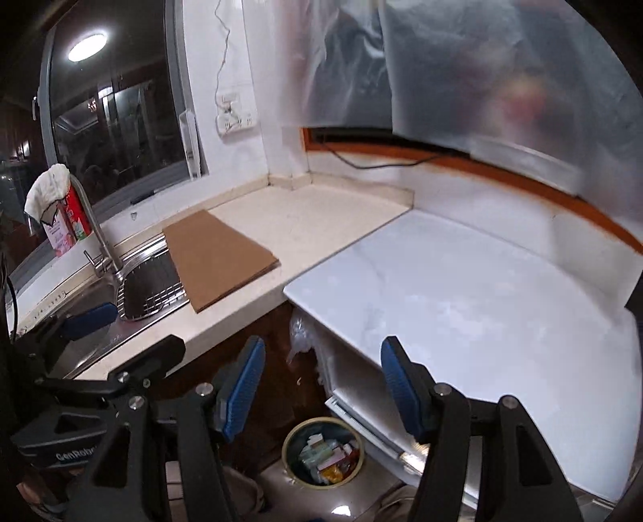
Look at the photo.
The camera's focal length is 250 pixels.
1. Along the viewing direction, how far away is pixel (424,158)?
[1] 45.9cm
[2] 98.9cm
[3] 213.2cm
1
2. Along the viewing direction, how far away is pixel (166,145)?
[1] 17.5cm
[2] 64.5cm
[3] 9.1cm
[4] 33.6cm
2
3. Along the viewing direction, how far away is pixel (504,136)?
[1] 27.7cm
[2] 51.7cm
1
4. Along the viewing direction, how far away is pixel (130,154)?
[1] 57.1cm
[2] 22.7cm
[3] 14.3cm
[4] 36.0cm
1
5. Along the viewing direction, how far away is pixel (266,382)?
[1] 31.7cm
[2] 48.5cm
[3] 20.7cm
2
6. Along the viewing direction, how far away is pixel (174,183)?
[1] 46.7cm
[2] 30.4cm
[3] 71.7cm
3
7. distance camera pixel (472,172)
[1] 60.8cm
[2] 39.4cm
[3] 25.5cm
2
